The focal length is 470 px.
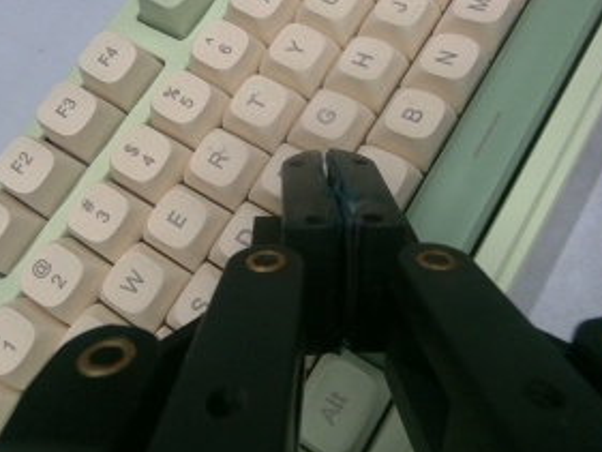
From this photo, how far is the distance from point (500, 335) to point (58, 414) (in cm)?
5.4

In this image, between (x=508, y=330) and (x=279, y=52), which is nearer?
(x=508, y=330)

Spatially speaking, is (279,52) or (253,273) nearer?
(253,273)

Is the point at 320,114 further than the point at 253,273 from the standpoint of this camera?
Yes

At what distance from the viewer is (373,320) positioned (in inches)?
3.48

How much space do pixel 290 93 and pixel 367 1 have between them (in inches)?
1.64

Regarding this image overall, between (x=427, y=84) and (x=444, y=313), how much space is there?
9.0 cm

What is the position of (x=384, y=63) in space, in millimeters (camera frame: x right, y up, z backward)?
(25, 49, -139)

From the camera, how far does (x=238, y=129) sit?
143mm

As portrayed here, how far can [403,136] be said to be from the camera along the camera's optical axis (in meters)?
0.128

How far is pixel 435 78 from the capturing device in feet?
0.436

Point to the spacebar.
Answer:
(502, 125)

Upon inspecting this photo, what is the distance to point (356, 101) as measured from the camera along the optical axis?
0.140 meters

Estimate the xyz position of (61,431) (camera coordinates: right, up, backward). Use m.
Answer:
(-0.026, -0.022, -0.049)

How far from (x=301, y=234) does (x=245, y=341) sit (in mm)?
29

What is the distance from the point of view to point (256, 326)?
0.063 meters

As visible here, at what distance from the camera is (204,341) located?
6.0 centimetres

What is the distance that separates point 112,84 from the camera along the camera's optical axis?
0.149m
